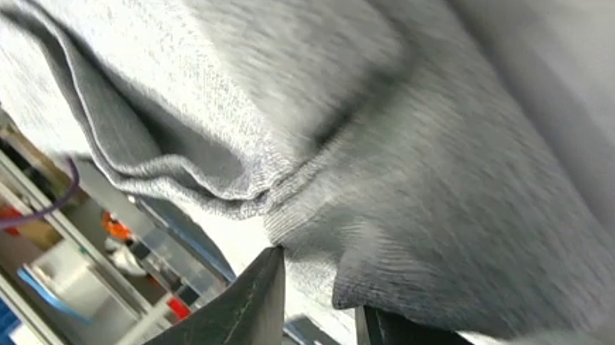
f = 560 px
<question>The cloth at (194, 17), left or right of the fingertips, and how much (mm)? No need to be exact.</question>
<answer>15 mm to the left</answer>
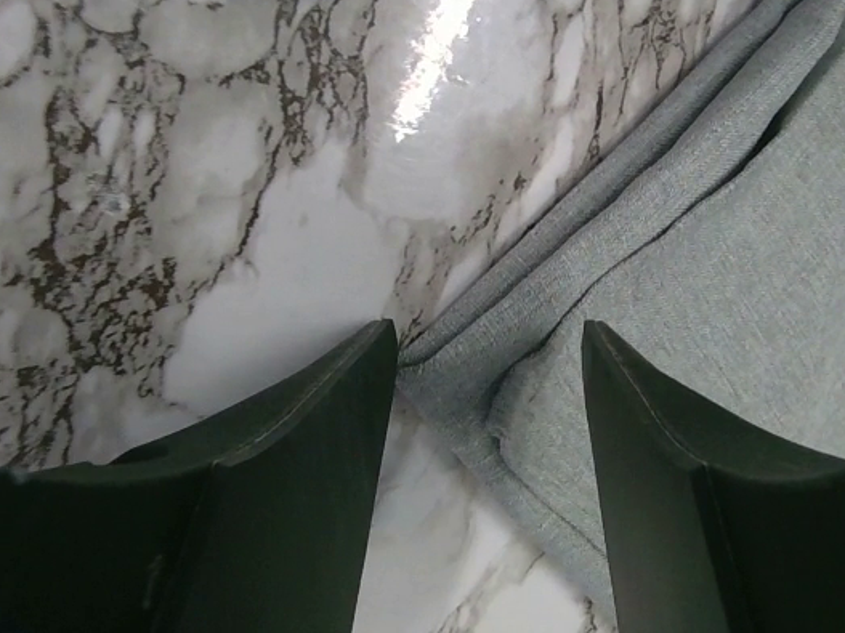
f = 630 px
<question>The cloth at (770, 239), left or right of the fingertips, and how much (mm)? No need to be exact.</question>
<answer>100 mm to the right</answer>
